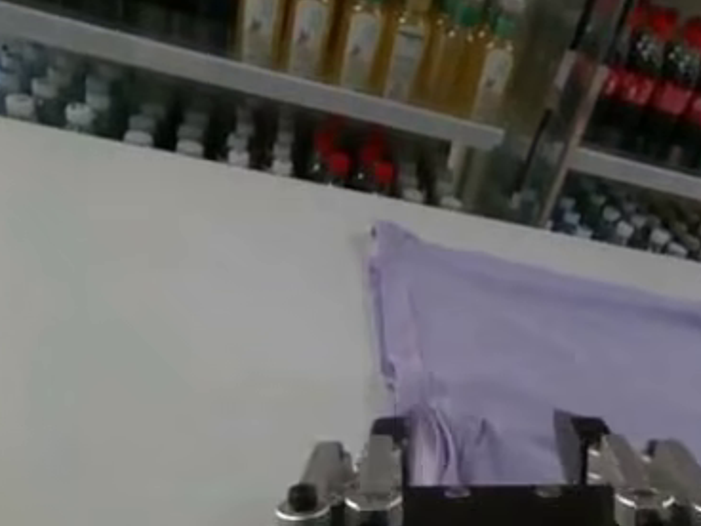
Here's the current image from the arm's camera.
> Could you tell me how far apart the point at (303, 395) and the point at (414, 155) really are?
My estimate is 955 millimeters.
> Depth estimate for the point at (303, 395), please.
296 millimeters.
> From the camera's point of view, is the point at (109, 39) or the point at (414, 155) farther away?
the point at (414, 155)
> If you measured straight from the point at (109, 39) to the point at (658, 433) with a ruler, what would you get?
861 millimeters or so.
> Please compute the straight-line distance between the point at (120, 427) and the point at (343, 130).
approx 930 millimeters
